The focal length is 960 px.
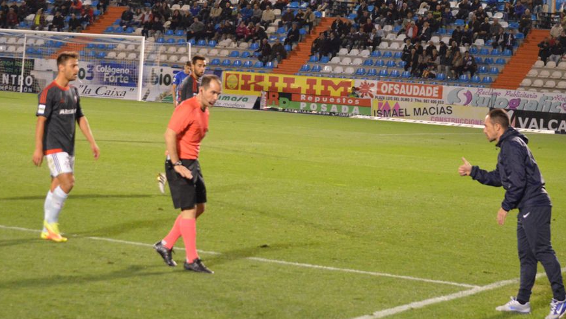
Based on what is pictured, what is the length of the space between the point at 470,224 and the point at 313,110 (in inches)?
1032

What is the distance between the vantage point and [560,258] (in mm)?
10274

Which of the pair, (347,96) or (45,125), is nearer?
(45,125)

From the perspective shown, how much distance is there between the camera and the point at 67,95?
31.7 feet

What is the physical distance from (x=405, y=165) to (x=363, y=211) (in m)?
6.89

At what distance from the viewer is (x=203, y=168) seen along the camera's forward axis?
1692 centimetres

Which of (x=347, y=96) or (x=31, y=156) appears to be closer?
(x=31, y=156)

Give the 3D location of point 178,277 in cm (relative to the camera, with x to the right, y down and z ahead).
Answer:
(-91, 103, 834)

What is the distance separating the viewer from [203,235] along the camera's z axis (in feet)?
34.6

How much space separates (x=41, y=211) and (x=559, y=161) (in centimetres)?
1449

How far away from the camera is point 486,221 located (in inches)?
503

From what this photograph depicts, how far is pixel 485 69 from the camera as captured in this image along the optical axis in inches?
1581

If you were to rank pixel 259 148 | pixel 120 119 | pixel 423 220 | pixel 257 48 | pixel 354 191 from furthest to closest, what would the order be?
1. pixel 257 48
2. pixel 120 119
3. pixel 259 148
4. pixel 354 191
5. pixel 423 220

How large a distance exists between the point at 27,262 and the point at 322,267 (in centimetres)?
275

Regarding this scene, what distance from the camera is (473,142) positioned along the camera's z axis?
27190 millimetres

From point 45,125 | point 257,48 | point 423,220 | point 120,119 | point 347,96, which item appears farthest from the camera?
point 257,48

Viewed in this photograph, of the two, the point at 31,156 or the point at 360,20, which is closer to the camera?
the point at 31,156

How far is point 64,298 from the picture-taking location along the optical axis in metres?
7.27

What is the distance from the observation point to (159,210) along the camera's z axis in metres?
12.1

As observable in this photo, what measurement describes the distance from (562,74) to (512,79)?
191 centimetres

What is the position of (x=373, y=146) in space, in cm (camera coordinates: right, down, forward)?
(222, -31, 2369)

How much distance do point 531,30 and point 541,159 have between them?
809 inches

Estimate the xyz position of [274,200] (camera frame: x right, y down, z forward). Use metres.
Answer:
(-0.12, 0.58, 13.49)
